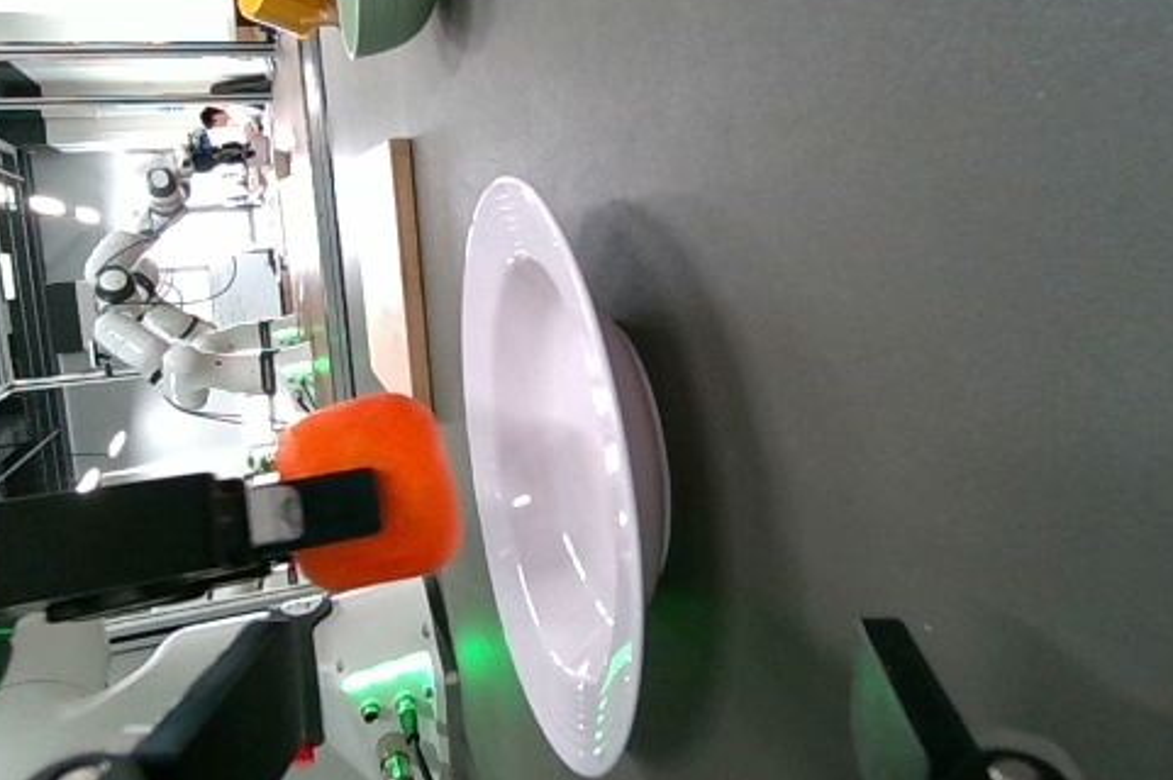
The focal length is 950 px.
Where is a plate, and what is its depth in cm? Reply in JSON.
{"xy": [571, 483], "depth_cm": 38.6}
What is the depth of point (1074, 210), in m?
0.153
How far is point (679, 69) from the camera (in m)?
0.281
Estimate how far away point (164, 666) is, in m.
0.799
